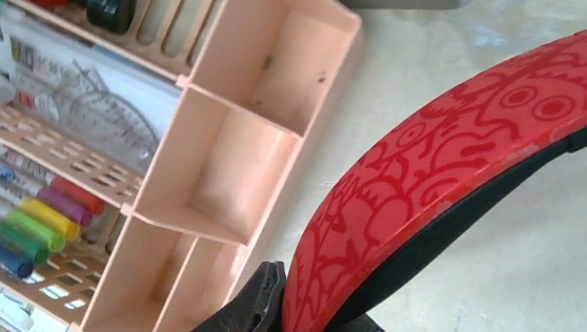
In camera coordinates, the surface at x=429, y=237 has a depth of 79 mm.
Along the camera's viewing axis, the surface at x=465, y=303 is 299 mm out.
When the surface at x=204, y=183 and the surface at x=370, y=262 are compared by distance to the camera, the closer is the surface at x=370, y=262.
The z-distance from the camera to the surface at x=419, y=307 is 307 mm.
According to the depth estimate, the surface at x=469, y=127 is 75 mm from the camera.
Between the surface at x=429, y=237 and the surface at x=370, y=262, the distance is 13 mm.
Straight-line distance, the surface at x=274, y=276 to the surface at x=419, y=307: 214 mm.
